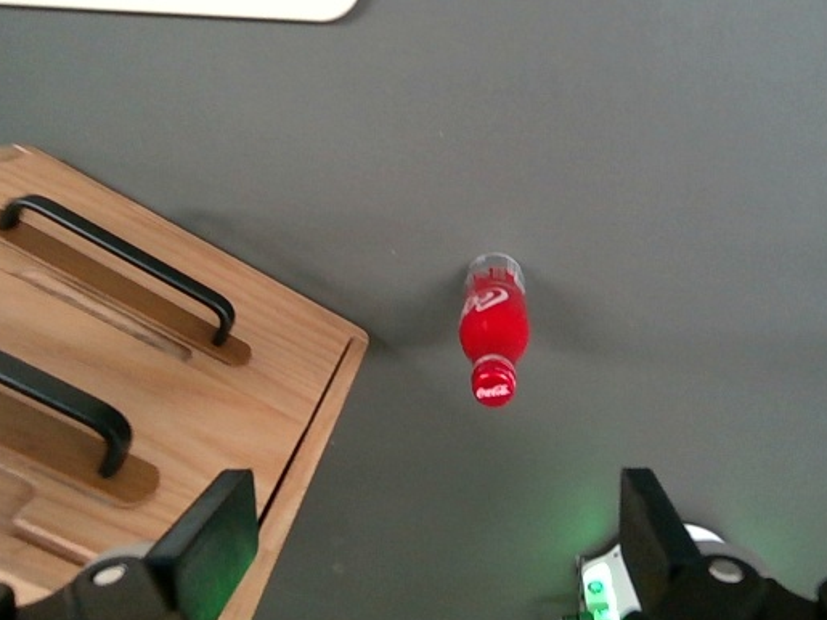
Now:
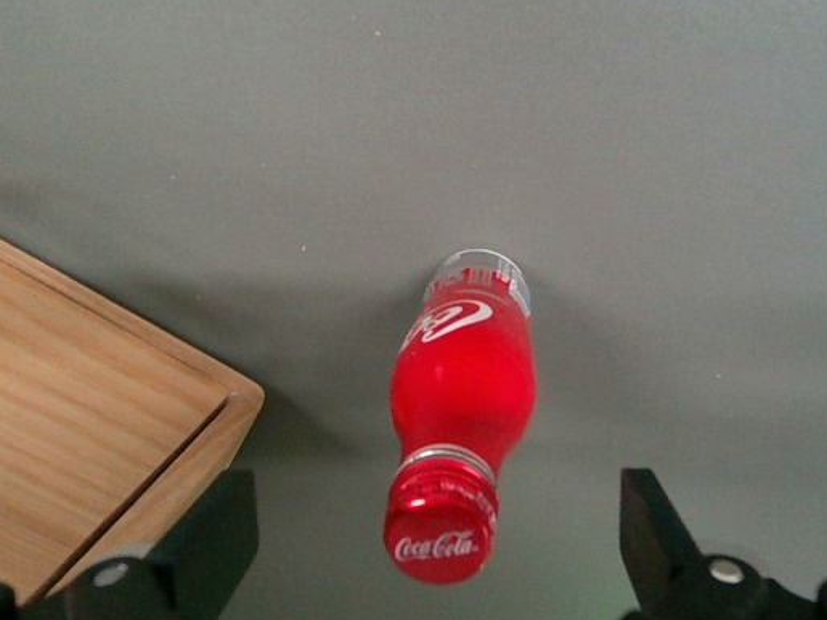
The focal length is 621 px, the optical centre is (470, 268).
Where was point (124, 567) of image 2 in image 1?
on the gripper
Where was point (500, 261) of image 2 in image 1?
[508, 261]
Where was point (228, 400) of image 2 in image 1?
[352, 338]
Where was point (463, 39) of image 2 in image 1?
[489, 138]
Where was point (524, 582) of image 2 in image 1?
[517, 447]
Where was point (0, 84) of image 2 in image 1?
[218, 158]
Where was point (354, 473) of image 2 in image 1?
[417, 382]
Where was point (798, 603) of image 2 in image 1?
on the gripper
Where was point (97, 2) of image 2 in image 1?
[279, 114]
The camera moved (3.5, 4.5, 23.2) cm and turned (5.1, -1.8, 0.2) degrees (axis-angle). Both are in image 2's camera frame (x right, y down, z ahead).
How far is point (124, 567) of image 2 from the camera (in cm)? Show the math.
In image 1: it moves with the camera, so can't triangulate
Estimated depth ≈ 9.8 cm
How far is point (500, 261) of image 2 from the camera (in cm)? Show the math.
In image 1: (508, 261)
Lens distortion: small
Corrected for the turn = (508, 261) rotated by (-5.1, 1.8, -0.2) degrees = (528, 316)
Disparity in y = 316 − 261 = 55 px
Pixels from centre = 316 − 268 = 48 px
Depth = (focal length × move down − pixels from centre × move ahead) ÷ disparity = (621 × 4.5 − 48 × 23.2) ÷ 55 = (2794.5 − 1113.6) ÷ 55 = 1680.9 ÷ 55 = 30.6 cm
